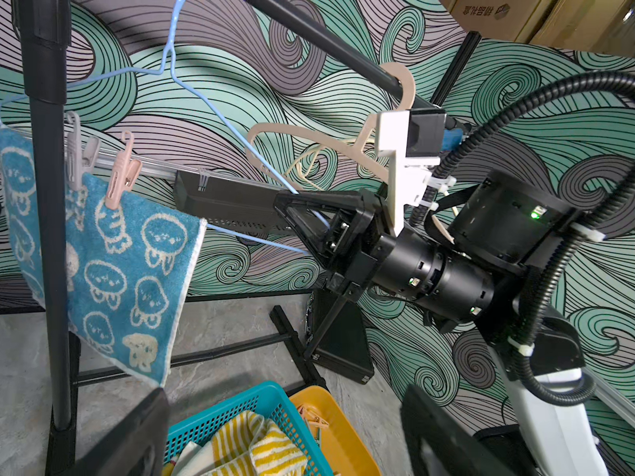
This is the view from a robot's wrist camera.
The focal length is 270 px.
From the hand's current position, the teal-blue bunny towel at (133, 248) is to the left.
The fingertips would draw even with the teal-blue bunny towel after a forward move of 19.4 cm.
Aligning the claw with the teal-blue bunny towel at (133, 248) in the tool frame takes 16.6 cm to the left and 4.9 cm down.
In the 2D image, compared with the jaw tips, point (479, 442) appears lower.
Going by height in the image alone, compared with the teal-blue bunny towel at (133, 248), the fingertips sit lower.
